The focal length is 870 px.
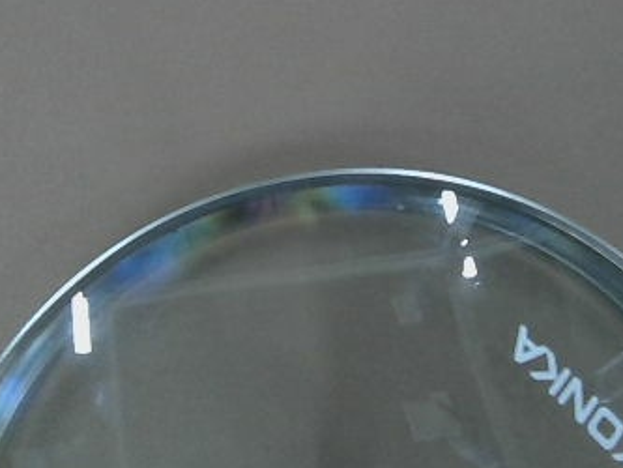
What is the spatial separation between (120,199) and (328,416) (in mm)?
64

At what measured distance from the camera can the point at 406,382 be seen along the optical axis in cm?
18.9

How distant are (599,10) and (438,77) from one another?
3.9cm

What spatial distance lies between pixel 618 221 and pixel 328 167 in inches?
2.55

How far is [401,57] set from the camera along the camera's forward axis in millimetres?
185

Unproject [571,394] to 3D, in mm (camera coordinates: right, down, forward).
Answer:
(57, 35, 190)

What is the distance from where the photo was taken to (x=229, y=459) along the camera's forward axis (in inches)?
7.43

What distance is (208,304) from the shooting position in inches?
7.36

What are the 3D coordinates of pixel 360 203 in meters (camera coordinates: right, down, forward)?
(0.010, -0.007, 0.187)

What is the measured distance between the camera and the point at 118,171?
0.18 metres

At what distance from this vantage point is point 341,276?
0.19 meters

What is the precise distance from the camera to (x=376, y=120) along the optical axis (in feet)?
0.61

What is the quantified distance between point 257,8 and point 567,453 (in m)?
0.12

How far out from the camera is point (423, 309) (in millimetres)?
188

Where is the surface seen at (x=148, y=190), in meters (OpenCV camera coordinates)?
(-0.034, -0.009, 0.184)

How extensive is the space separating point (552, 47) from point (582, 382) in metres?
0.07

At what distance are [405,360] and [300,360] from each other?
0.02 m

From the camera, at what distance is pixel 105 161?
7.21 inches
